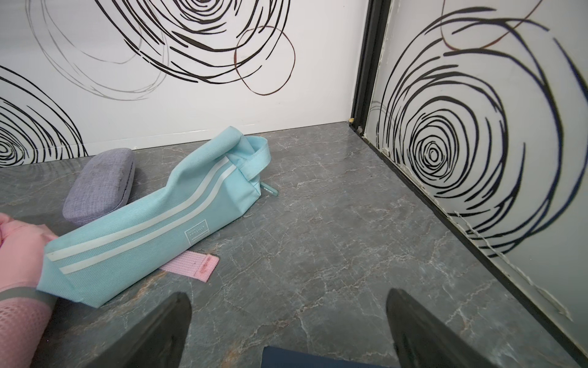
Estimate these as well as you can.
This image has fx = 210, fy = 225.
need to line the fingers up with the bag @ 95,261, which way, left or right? Left
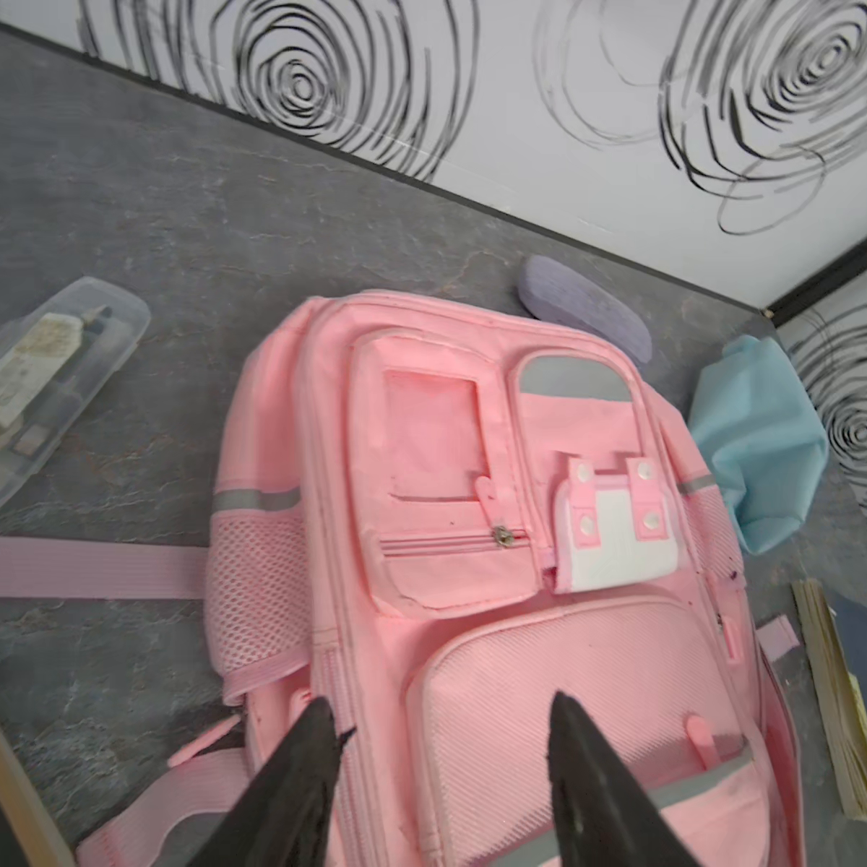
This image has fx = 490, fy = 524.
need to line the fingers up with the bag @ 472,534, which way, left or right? Right
